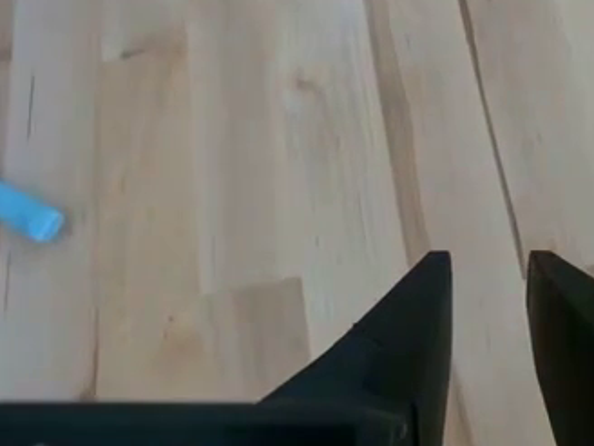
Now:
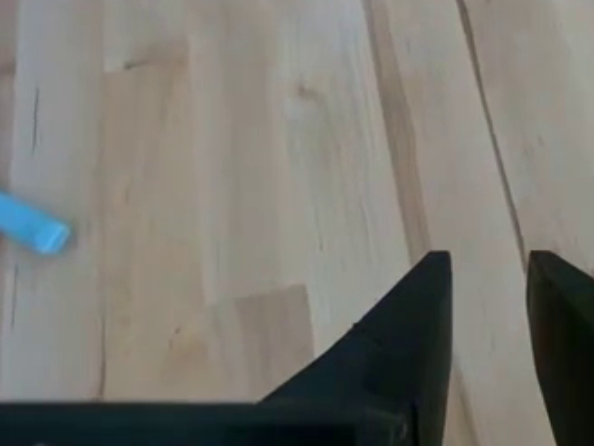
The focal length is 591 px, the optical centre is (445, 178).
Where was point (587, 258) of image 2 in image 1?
[584, 256]
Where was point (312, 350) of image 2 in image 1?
[307, 344]
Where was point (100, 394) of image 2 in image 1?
[92, 384]
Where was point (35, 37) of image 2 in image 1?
[31, 23]
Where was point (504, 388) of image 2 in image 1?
[498, 385]
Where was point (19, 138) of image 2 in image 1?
[13, 125]
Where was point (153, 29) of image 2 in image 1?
[151, 18]
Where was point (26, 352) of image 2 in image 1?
[18, 340]
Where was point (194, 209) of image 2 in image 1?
[190, 200]
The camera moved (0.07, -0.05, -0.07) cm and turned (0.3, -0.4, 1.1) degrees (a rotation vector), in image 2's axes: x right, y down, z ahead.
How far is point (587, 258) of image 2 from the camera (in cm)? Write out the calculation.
In image 1: (584, 256)
Lens distortion: small
Without the rotation = (584, 256) rotated by (-0.3, 0.4, -1.1) degrees = (590, 257)
Parallax in x = 590 − 587 = 3 px, too small to triangulate
Estimated depth ≈ 23.1 cm
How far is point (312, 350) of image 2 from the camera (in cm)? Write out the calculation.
In image 1: (307, 344)
Lens distortion: small
Without the rotation = (307, 344) rotated by (-0.3, 0.4, -1.1) degrees = (314, 350)
Parallax in x = 314 − 312 = 2 px, too small to triangulate
Estimated depth ≈ 23.2 cm
